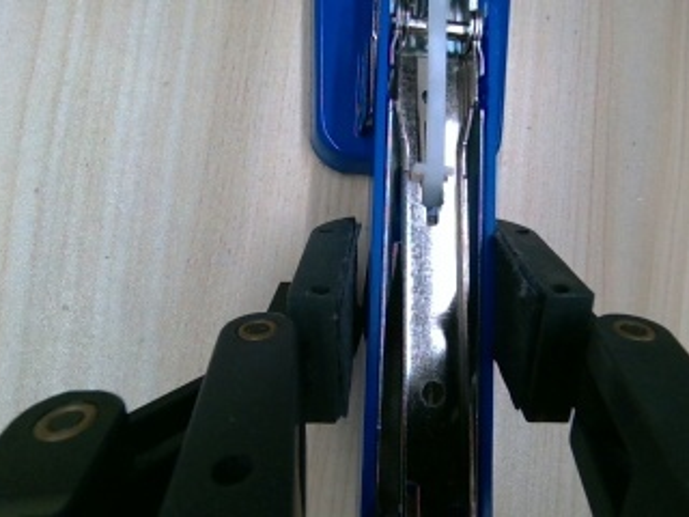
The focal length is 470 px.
<question>What depth does the camera see the point at <207, 352> at? No need to be exact.</question>
<answer>The depth is 118 millimeters.</answer>
<question>farther from camera: the point at <466, 229> or the point at <629, 246>?</question>
<answer>The point at <629, 246> is deeper.</answer>
<question>i need the depth for the point at <255, 85>
No need to be exact.</question>
<answer>124 millimeters.</answer>
<question>Check whether the point at <541, 457> lies at a greater depth than the point at <349, 337>. Yes or no?</question>
<answer>yes</answer>
<question>Is distance camera to the point at <229, 285> smaller than 74 millimeters? Yes or no?</question>
<answer>no</answer>
<question>Using depth, how far is the point at <229, 285> from the point at <207, 352>? No need to be exact.</question>
<answer>17 millimeters or so.</answer>
